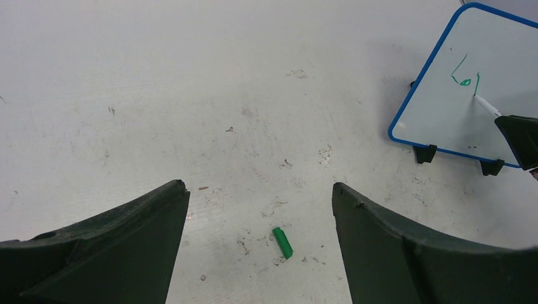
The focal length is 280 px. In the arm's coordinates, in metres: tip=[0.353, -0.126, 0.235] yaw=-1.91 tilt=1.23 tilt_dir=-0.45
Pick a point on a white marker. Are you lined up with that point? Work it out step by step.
White marker: pixel (485, 104)
Where the gripper would land if it went straight down: (210, 221)
Gap right in the image ≈ 0.387 m
Gap up in the image ≈ 0.179 m
Image right, in the arm's axes = (cos(yaw), sin(yaw)) = (cos(-1.91), sin(-1.91)) = (-0.333, -0.943)
Image up, in the arm's axes = (-sin(yaw), cos(yaw)) = (0.943, -0.333)
Move = gap right × image right + gap up × image up = 0.387 × (-0.333, -0.943) + 0.179 × (0.943, -0.333) = (0.040, -0.425) m
Target = tip + move = (0.353, -0.126) + (0.040, -0.425) = (0.393, -0.551) m
Distance to move = √(0.040² + (-0.425)²) = 0.427 m
Lined up (within 0.02 m)? 0.427 ≥ 0.02, so no
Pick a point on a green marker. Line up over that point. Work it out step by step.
Green marker: pixel (279, 234)
Where the gripper would land if it went straight down: (210, 221)
Gap right in the image ≈ 0.091 m
Gap up in the image ≈ -0.014 m
Image right, in the arm's axes = (cos(yaw), sin(yaw)) = (cos(-1.91), sin(-1.91)) = (-0.333, -0.943)
Image up, in the arm's axes = (-sin(yaw), cos(yaw)) = (0.943, -0.333)
Move = gap right × image right + gap up × image up = 0.091 × (-0.333, -0.943) + (-0.014) × (0.943, -0.333) = (-0.044, -0.081) m
Target = tip + move = (0.353, -0.126) + (-0.044, -0.081) = (0.309, -0.207) m
Distance to move = √((-0.044)² + (-0.081)²) = 0.092 m
Lined up to begin with (within 0.02 m)? 0.092 ≥ 0.02, so no
